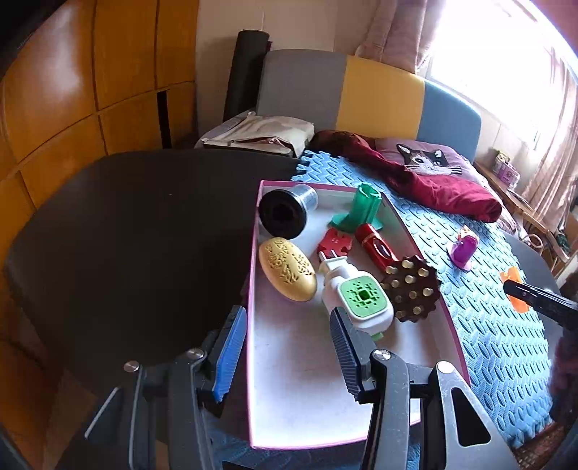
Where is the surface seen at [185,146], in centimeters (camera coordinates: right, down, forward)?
(-61.4, -64.0, 113.4)

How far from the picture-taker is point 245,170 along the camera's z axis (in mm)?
412

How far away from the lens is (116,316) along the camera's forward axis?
0.608ft

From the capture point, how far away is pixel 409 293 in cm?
17.5

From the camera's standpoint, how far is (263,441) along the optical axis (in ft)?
0.387

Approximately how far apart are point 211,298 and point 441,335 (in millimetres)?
240

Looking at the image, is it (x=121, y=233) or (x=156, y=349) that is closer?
(x=156, y=349)

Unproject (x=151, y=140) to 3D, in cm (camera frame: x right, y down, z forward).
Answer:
(-67.6, -55.9, 85.4)

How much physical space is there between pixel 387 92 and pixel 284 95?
46.3 centimetres

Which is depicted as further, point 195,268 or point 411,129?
point 411,129

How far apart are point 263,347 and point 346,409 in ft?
0.284

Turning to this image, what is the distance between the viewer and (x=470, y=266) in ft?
0.892

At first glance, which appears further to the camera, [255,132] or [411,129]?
[411,129]

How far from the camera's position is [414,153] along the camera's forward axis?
70.6 cm

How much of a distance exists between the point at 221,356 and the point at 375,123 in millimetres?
1046

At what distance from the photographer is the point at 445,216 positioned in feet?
1.199

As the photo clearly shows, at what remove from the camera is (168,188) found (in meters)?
0.362

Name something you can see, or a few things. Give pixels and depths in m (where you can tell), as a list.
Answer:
- pink-edged box (289, 379): 0.156 m
- black spool (283, 213): 0.243 m
- dark round table (126, 234): 0.273 m
- cat-print cushion (426, 159): 0.676 m
- blue foam mat (487, 307)
- green stand (363, 209): 0.259 m
